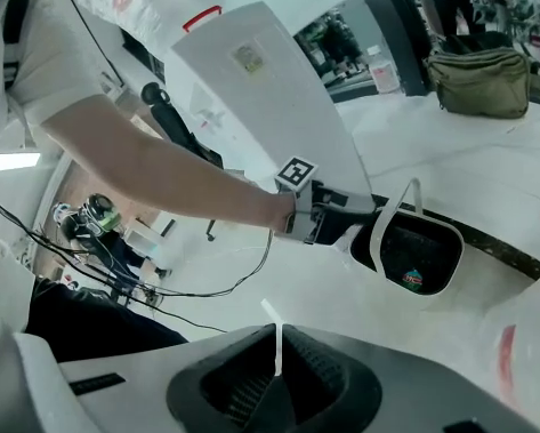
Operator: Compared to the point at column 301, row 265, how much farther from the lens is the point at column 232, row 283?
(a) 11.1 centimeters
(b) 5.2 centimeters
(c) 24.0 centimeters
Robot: (c) 24.0 centimeters
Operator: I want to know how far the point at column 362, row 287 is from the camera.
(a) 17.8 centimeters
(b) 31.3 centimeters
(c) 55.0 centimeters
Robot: (c) 55.0 centimeters
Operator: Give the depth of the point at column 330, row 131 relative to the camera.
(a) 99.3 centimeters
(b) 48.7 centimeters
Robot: (b) 48.7 centimeters
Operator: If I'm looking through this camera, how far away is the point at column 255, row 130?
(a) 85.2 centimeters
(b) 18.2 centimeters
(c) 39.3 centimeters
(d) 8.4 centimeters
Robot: (c) 39.3 centimeters
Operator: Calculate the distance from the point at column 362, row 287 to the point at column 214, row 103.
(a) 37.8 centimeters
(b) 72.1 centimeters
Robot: (b) 72.1 centimeters
